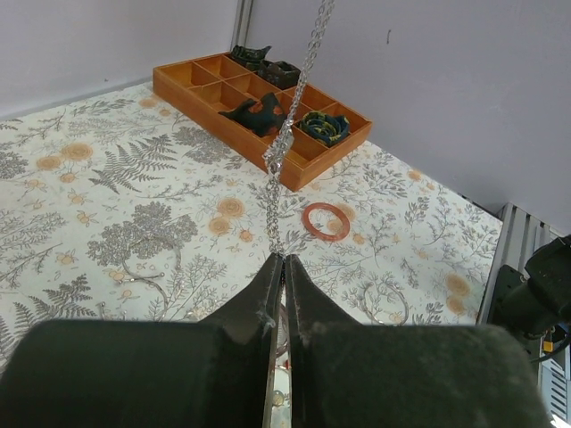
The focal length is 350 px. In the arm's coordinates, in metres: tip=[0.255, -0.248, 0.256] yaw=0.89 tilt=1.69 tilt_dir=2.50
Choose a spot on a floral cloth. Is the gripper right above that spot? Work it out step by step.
Floral cloth: pixel (111, 169)
Spot straight below the gripper: below the picture
Offset right in the picture ≈ -0.194 m
Offset up in the picture ≈ 0.311 m
Picture right, in the arm's axes = (cos(yaw), sin(yaw)) = (cos(0.89), sin(0.89)) = (0.629, 0.777)
Picture up, in the arm's axes = (-sin(yaw), cos(yaw)) = (-0.777, 0.629)
Move = offset right · picture right + offset up · picture up = -0.194 · (0.629, 0.777) + 0.311 · (-0.777, 0.629) = (-0.364, 0.045) m
Goal = tip + move = (0.255, -0.248) + (-0.364, 0.045) = (-0.109, -0.203) m
Length of the move = √((-0.364)² + 0.045²) = 0.367 m
Lined up (within 0.02 m)? 0.367 ≥ 0.02, so no
